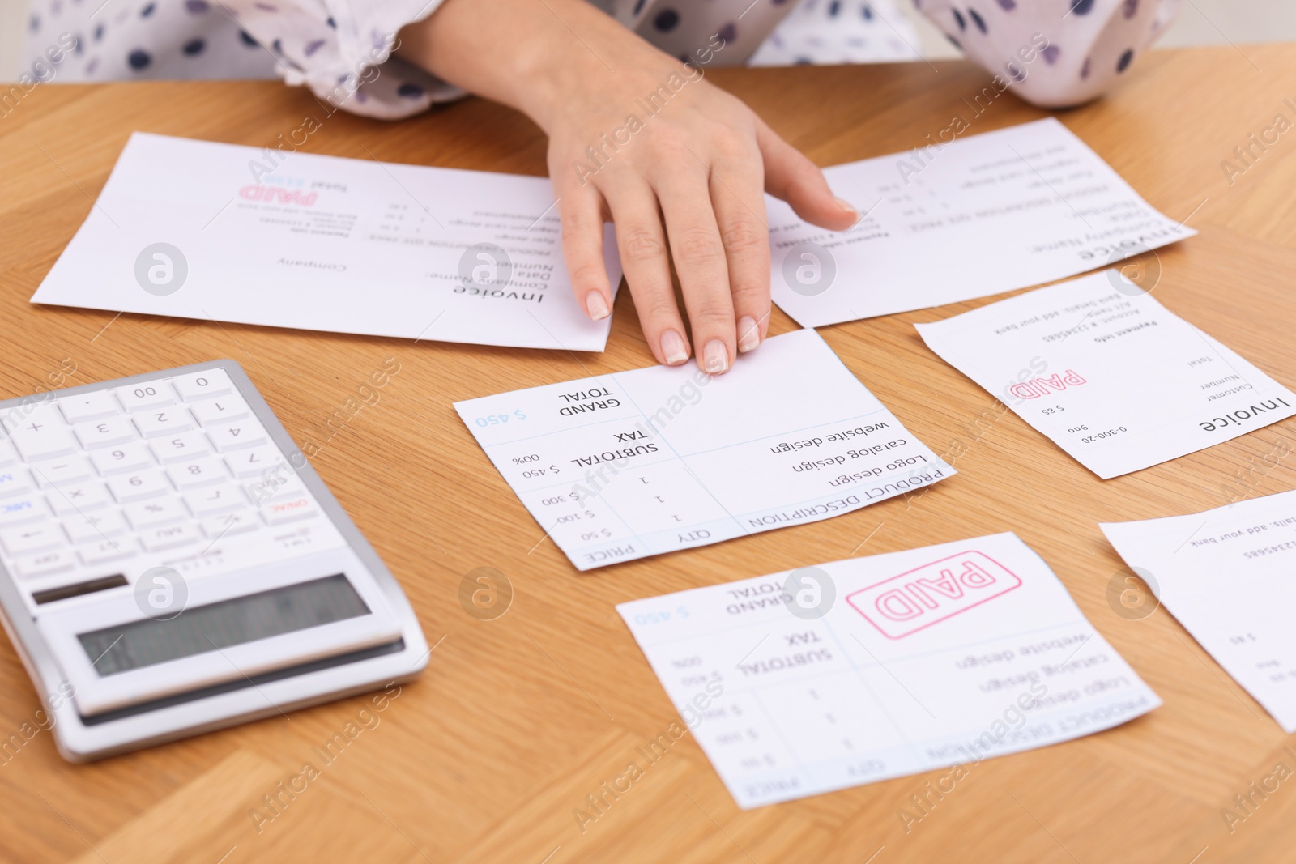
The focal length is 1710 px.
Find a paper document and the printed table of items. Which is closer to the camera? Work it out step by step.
Paper document: at (327, 246), depth: about 69.5 cm
Printed table of items: at (881, 666), depth: about 51.9 cm
Depths: 51.9 < 69.5
Closer: printed table of items
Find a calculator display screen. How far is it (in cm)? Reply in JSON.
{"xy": [222, 623], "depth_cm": 50.6}
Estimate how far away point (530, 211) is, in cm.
73.6
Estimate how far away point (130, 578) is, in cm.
51.3
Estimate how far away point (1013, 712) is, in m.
0.508
